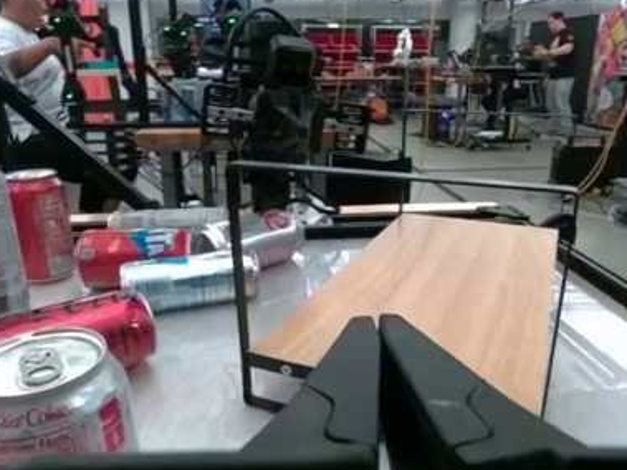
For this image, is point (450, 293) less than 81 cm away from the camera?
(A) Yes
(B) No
(A)
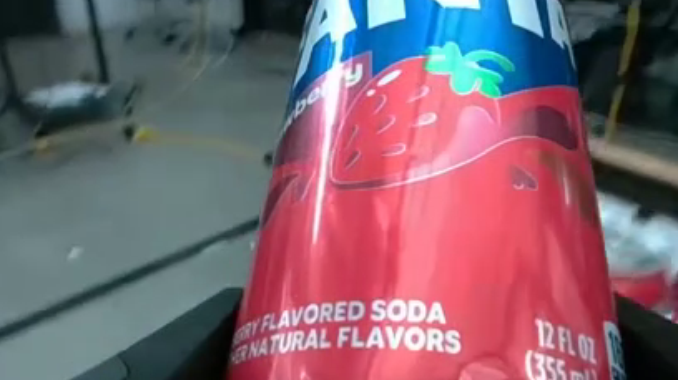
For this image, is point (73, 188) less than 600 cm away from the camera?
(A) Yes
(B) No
(A)
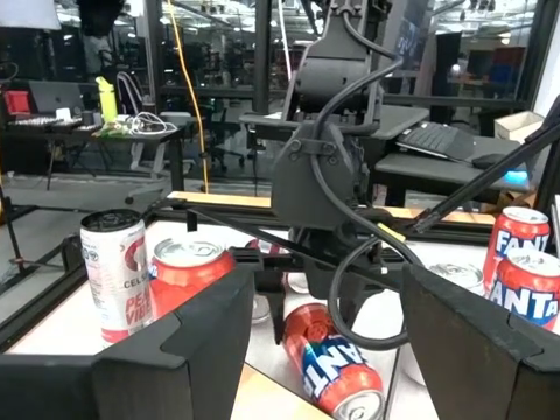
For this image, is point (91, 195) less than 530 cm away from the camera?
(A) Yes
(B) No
(A)
